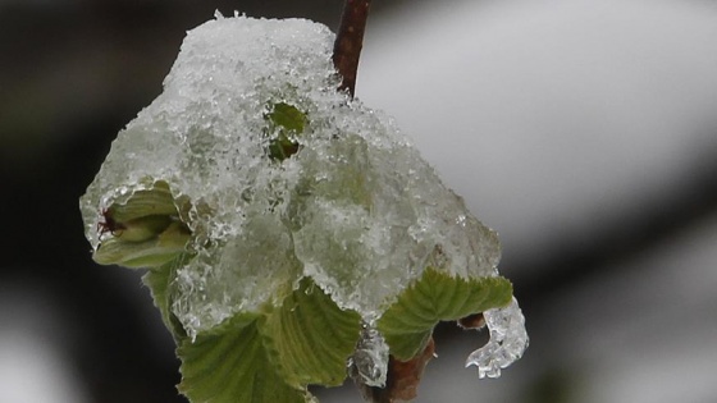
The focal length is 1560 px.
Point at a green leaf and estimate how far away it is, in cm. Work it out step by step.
Pixel: (437, 307)
Edges: (382, 333), (503, 278)
Size in the image = sqrt((503 - 382)**2 + (333 - 278)**2) = 133 px
Physical size ~ 1.6 cm
Depth = focal length * physical size / size in the image = 1560 * 1.6 / 133 = 18.8 cm
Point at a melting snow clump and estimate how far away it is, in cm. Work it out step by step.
Pixel: (292, 196)
Edges: (146, 108), (519, 311)
Size in the image = sqrt((519 - 146)**2 + (311 - 108)**2) = 425 px
Physical size ~ 5.1 cm
Depth = focal length * physical size / size in the image = 1560 * 5.1 / 425 = 18.7 cm
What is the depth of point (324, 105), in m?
0.194
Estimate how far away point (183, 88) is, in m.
0.198
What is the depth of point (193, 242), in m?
0.187
